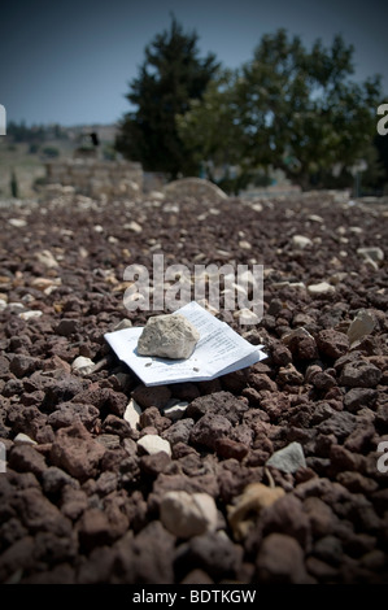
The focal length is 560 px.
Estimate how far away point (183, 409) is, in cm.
49.9
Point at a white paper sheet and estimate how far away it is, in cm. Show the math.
Pixel: (203, 358)
Edge pixels: (117, 354), (262, 345)
Size in the image = sqrt((262 - 117)^2 + (354 - 345)^2) = 145 px
Real size ≈ 14.2 cm
Depth = focal length * real size / size in the image = 560 * 14.2 / 145 = 54.8 cm
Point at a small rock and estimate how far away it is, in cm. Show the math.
Pixel: (168, 338)
Edge pixels: (138, 341), (199, 335)
Size in the image = sqrt((199 - 138)^2 + (341 - 335)^2) = 61 px
Real size ≈ 6.1 cm
Depth = focal length * real size / size in the image = 560 * 6.1 / 61 = 56.0 cm
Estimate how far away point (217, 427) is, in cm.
46.2
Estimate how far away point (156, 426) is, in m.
0.481
